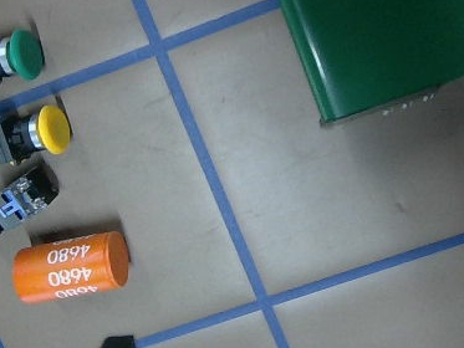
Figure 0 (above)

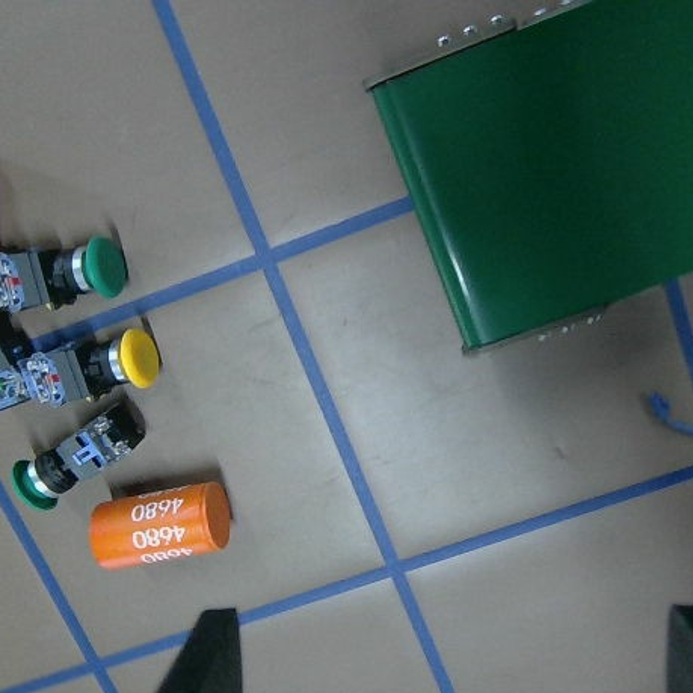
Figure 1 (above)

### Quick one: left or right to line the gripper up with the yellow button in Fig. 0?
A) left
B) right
A

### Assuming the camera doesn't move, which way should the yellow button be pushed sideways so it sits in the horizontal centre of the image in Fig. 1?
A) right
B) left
A

